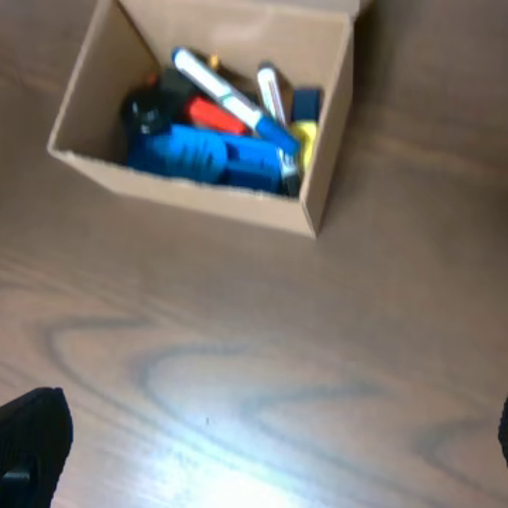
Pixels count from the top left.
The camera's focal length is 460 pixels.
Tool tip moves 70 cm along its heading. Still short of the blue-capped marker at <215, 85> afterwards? no
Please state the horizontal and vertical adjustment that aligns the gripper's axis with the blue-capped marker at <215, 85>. 5.6 cm to the left, then 4.0 cm up
